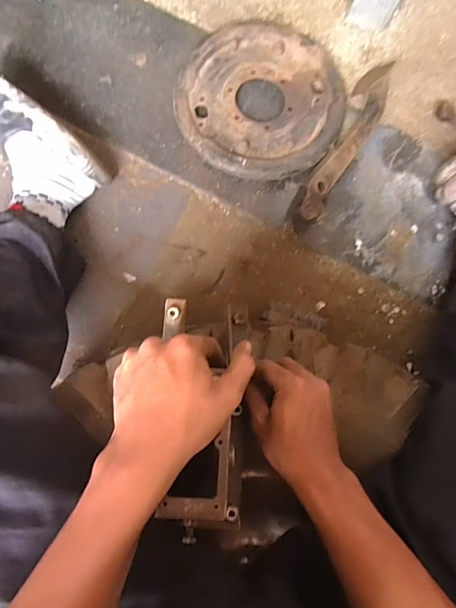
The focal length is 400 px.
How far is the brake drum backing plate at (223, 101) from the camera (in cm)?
69.5
